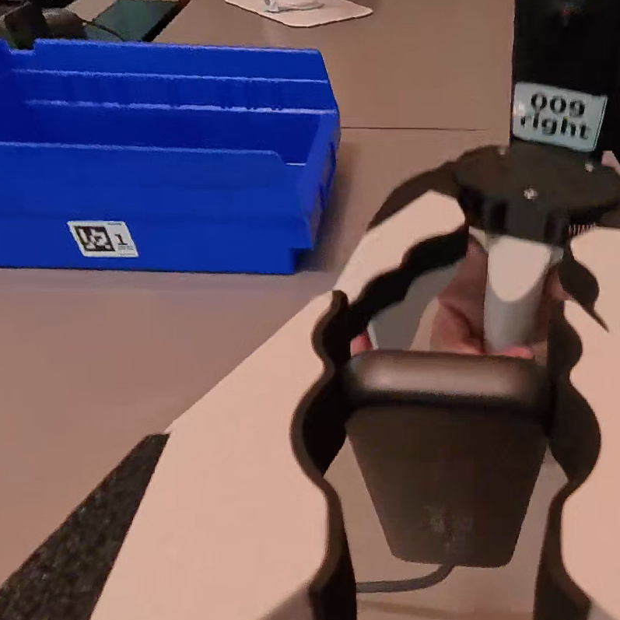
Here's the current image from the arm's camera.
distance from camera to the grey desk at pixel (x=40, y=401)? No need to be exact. About 42 centimetres
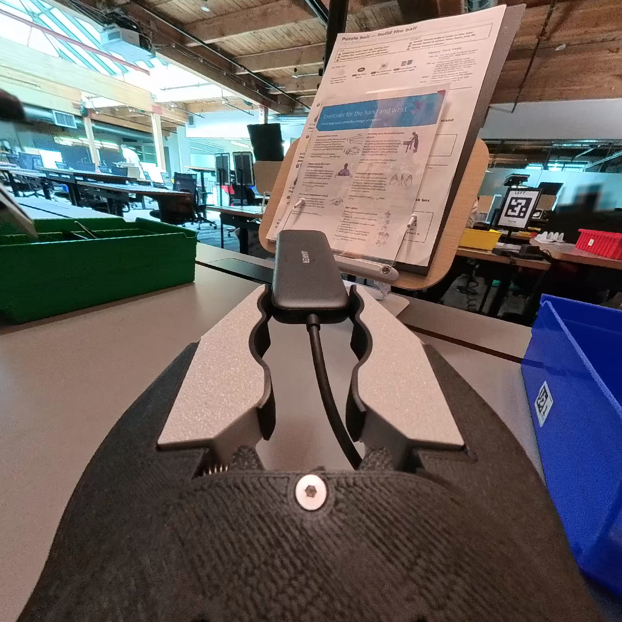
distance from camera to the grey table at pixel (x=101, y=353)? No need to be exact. About 30 centimetres
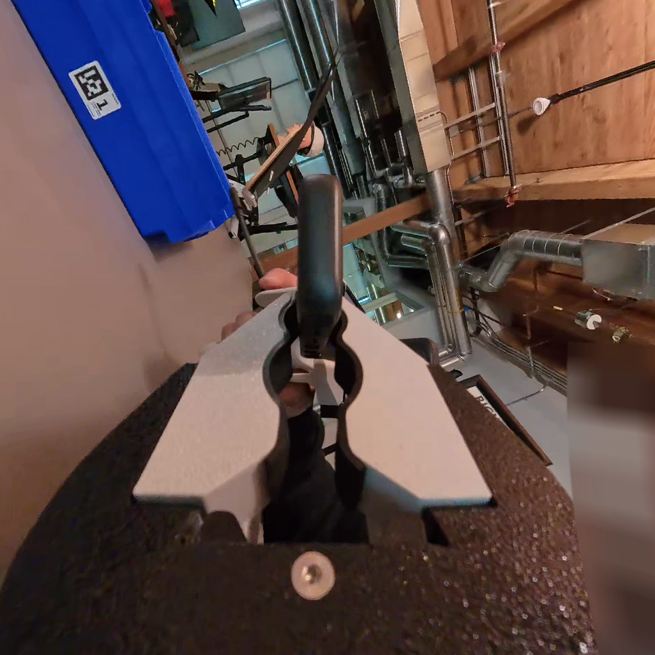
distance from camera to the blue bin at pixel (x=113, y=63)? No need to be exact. About 32 centimetres
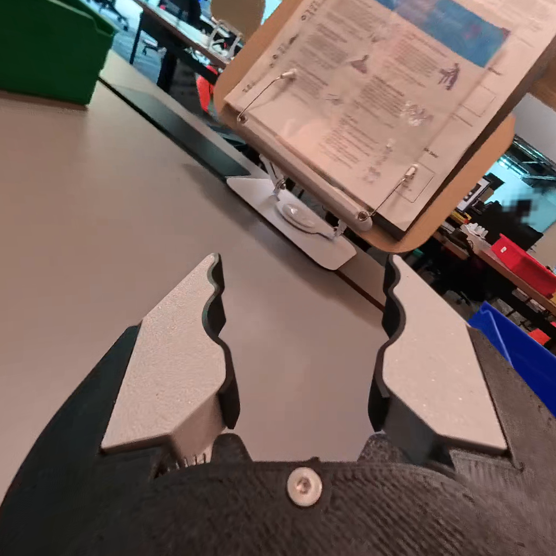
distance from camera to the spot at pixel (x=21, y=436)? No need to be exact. About 14 centimetres
